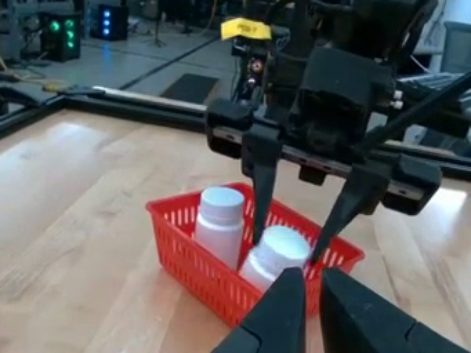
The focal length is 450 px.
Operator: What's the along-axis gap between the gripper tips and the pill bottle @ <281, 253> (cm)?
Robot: 18.9 cm
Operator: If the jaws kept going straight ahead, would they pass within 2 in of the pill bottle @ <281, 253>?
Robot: nope
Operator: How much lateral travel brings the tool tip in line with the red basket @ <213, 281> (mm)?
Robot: left: 51 mm
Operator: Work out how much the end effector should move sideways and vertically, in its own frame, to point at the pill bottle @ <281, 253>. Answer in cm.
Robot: left: 0.1 cm / down: 8.5 cm
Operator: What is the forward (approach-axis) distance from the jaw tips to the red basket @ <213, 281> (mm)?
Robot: 196 mm
